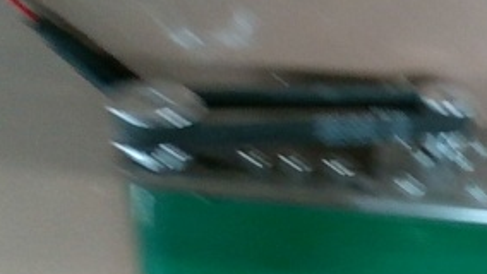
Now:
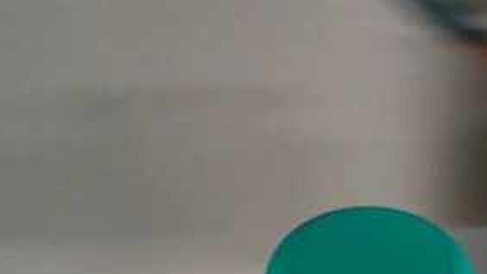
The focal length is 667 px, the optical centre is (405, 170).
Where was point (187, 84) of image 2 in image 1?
out of view
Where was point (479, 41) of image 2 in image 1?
hidden
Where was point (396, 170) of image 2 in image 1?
[114, 220]
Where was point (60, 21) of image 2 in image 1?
out of view
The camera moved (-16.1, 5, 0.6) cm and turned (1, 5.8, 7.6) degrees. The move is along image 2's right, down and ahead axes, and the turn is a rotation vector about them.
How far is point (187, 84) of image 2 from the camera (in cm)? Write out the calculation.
In image 1: out of view, so can't triangulate
Depth ≈ 26.0 cm
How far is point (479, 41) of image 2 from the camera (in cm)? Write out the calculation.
In image 1: hidden, so can't triangulate
Depth ≈ 27.0 cm
